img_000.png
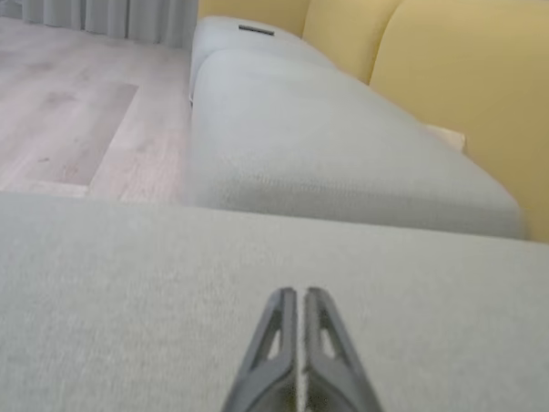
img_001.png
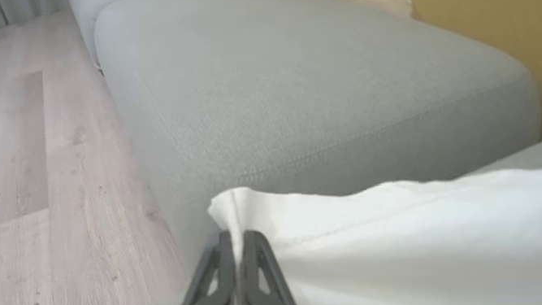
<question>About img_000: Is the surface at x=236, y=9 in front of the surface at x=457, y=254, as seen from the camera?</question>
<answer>Nope.</answer>
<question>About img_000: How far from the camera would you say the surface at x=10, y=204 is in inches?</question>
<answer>15.5</answer>
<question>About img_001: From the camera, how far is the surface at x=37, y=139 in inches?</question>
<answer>52.7</answer>
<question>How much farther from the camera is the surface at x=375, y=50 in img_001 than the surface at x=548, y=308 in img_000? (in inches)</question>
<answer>11.7</answer>
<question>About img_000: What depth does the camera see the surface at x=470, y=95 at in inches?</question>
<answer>42.0</answer>
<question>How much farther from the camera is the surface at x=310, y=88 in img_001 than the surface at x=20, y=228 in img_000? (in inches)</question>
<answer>8.7</answer>
